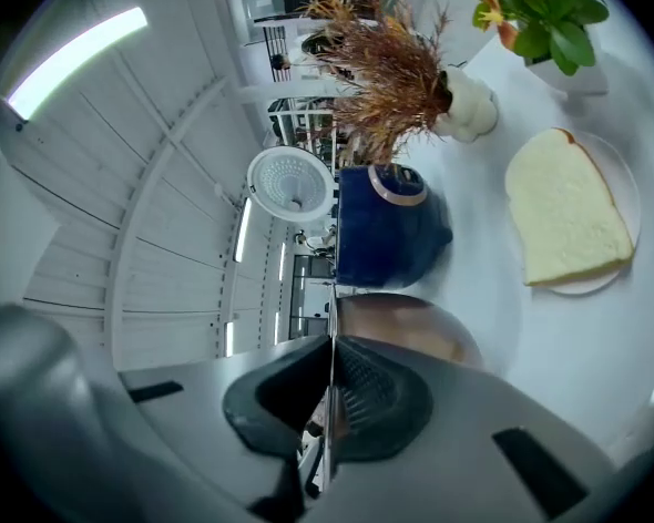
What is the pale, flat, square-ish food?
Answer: a slice of bread
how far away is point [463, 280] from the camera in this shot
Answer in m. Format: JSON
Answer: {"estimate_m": 0.220}
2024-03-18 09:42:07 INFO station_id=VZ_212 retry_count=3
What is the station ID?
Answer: VZ_212
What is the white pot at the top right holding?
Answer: a green leafy plant
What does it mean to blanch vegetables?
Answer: boil briefly, then cool in ice water
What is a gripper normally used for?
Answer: grasping and holding objects
